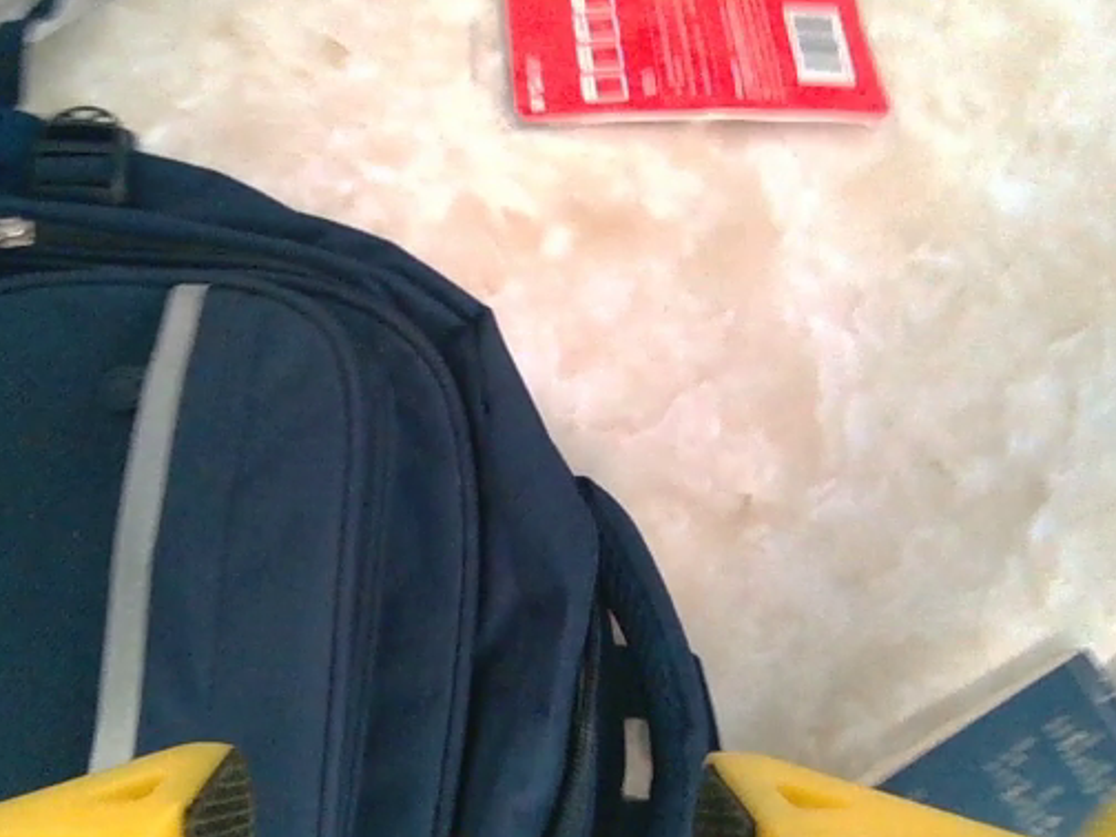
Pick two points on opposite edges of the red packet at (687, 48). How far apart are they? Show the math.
True span ≈ 16.2 cm
Endpoints: (510, 51), (869, 46)
Span in the image = sqrt((869 - 510)^2 + (51 - 46)^2) = 359 px
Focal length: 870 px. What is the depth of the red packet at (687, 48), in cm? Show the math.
Depth = focal length * true span / span in the image = 870 * 16.2 / 359 = 39.3 cm
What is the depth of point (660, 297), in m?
0.351
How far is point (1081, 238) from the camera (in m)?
0.372
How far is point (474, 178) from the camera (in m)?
0.361
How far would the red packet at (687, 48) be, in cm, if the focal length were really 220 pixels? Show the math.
Depth = focal length * true span / span in the image = 220 * 16.2 / 359 = 9.9 cm
